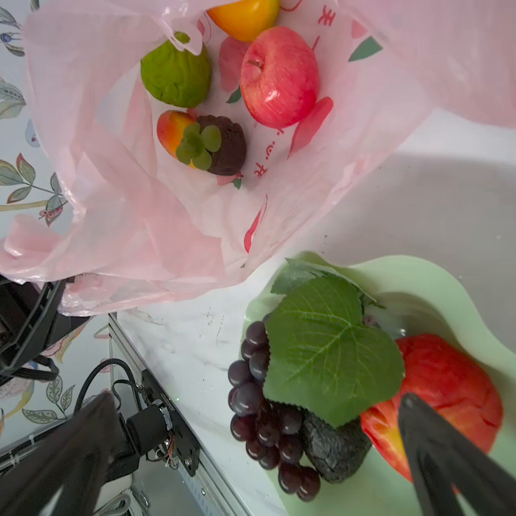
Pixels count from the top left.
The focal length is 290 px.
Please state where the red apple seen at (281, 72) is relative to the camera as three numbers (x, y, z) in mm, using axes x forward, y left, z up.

[196, -18, 109]

